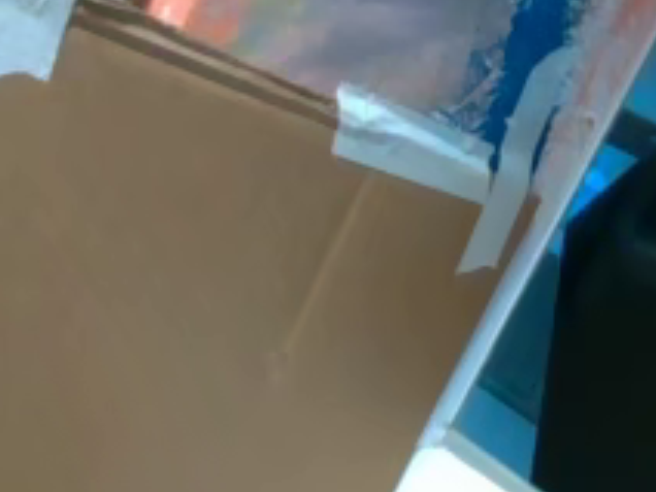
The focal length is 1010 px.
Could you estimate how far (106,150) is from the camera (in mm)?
551

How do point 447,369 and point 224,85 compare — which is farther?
point 447,369

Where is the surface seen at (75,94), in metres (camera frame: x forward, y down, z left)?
(0.525, -0.074, 0.124)

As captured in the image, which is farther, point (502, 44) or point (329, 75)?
point (502, 44)

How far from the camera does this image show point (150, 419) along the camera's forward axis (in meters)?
0.658

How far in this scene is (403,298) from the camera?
2.562ft

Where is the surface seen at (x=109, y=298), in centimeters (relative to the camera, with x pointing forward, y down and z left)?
(59.3, 3.1, 12.3)

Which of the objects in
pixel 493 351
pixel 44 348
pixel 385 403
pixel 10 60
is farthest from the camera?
pixel 493 351

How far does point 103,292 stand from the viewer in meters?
0.589

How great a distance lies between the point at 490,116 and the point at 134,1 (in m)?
0.314

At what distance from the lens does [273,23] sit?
1.953 ft

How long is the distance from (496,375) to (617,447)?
13.5cm

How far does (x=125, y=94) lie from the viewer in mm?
544

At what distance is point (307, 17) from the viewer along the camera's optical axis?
611mm

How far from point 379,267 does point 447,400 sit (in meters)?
0.205

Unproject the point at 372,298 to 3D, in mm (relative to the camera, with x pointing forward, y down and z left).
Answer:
(754, 40, -35)

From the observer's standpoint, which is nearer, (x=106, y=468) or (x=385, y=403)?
(x=106, y=468)

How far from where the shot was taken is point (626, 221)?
852 millimetres

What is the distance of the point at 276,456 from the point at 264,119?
0.911ft

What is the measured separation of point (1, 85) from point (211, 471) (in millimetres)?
331

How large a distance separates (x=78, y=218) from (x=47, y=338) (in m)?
0.073

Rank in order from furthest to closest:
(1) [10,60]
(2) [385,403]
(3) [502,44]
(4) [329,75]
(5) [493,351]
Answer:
(5) [493,351] > (2) [385,403] > (3) [502,44] > (4) [329,75] > (1) [10,60]

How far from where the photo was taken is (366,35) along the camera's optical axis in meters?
0.645
